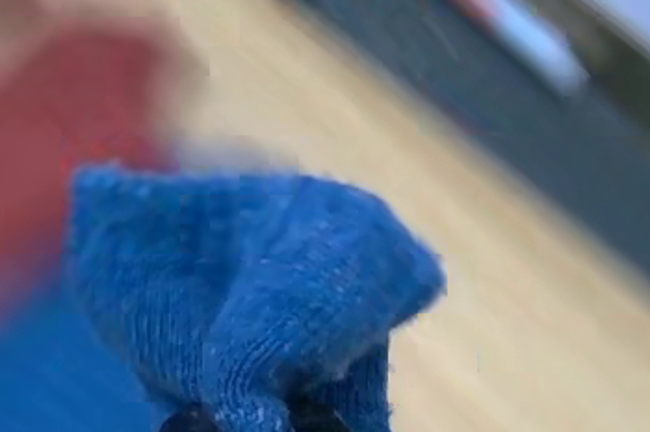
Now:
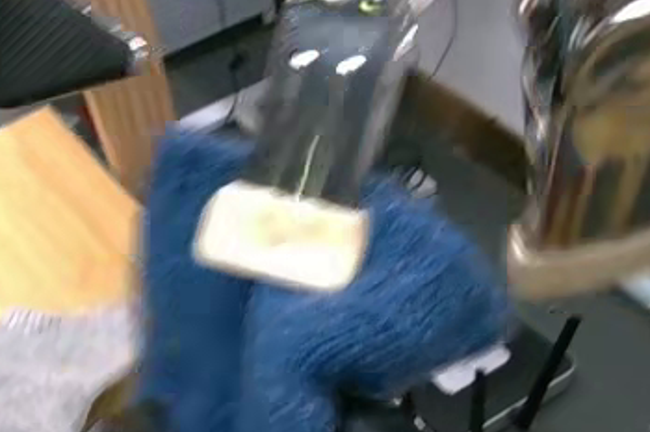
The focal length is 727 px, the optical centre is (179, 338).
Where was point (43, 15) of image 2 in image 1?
moved
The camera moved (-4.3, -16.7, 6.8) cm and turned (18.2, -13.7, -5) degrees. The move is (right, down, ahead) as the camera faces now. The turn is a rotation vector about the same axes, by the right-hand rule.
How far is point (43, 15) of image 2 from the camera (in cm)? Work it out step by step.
In image 1: it moved, so can't triangulate
Depth ≈ 9.8 cm
